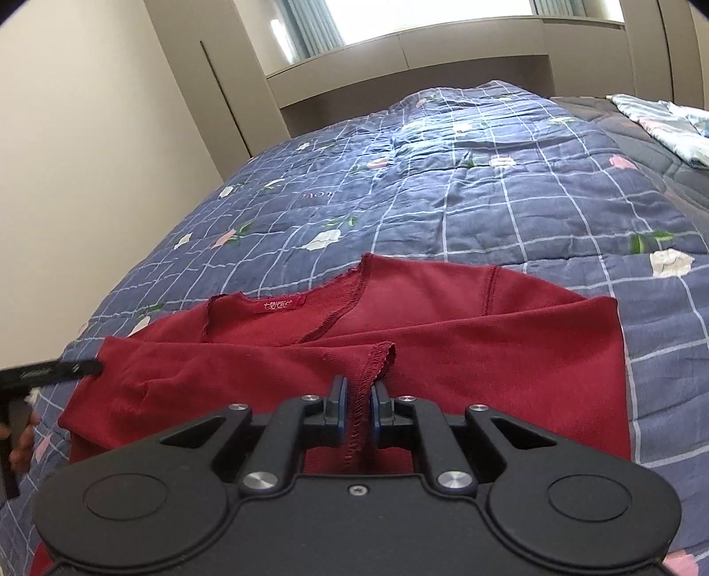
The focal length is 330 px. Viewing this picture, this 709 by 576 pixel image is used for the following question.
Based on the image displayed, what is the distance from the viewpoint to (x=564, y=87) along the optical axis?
3.425 ft

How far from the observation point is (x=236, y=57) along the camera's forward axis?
125.6cm

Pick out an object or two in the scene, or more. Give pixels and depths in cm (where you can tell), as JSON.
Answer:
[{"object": "blue checked bedspread", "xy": [487, 199], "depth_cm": 31.5}, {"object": "pale patterned cloth", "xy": [664, 118]}]

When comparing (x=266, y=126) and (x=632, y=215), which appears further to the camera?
(x=266, y=126)

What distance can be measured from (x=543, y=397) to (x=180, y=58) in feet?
6.900

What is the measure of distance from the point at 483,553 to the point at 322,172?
0.656m

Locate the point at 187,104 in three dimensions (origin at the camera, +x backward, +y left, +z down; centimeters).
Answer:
(-146.1, 99.3, -114.5)

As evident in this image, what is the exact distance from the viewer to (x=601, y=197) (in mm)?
259

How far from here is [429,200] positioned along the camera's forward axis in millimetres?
352

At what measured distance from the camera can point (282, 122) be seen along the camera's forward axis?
1.494 m

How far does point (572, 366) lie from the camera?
143mm

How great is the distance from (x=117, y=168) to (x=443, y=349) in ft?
5.304

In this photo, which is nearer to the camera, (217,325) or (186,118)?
(217,325)

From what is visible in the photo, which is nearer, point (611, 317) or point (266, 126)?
point (611, 317)

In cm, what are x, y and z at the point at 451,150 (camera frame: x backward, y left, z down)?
(-45.0, -13.9, -23.0)

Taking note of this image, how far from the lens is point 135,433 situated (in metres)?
0.202

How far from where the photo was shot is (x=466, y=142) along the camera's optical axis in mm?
452

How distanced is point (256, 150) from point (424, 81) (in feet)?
3.159
